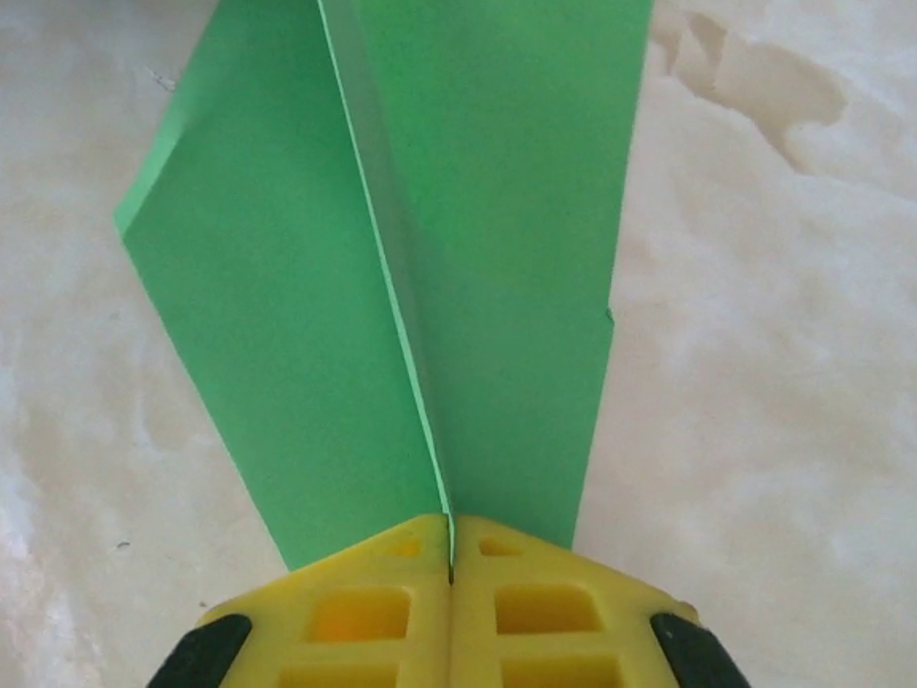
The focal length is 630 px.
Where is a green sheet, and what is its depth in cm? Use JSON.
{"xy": [384, 314], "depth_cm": 11.2}
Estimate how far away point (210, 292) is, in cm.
11.5
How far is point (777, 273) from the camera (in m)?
0.120
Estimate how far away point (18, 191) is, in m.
0.124
